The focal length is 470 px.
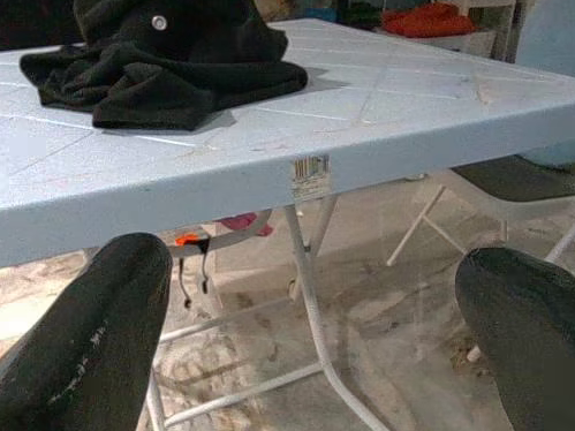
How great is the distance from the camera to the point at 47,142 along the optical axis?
40.1 cm

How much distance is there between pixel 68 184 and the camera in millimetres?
326

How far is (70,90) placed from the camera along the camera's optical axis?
1.558ft

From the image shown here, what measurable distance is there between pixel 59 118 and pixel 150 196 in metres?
0.20

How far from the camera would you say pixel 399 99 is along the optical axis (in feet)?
1.61

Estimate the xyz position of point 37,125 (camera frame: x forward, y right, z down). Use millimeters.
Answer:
(444, -236, -85)

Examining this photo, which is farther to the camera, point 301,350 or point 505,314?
point 301,350

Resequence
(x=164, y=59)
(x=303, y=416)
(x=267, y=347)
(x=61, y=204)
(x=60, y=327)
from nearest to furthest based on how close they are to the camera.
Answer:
1. (x=60, y=327)
2. (x=61, y=204)
3. (x=164, y=59)
4. (x=303, y=416)
5. (x=267, y=347)

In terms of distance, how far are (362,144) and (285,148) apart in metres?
0.06

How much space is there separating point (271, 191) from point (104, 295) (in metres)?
0.29

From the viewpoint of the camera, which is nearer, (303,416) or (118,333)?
(118,333)

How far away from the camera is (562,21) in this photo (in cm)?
104.2

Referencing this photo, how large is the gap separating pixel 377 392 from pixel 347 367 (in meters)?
0.09

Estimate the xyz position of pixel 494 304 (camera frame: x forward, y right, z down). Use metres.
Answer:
(0.087, 0.039, 0.017)

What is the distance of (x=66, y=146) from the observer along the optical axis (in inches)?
15.30

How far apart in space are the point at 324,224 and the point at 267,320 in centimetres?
46.2

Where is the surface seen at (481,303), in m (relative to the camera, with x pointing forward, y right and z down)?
(0.093, 0.039, 0.018)

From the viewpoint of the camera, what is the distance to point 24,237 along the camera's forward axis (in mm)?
307

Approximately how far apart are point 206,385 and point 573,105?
0.90m

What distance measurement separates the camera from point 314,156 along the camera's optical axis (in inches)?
14.52

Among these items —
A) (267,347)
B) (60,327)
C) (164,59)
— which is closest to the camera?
(60,327)

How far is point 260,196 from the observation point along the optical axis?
36.4 centimetres

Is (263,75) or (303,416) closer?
(263,75)
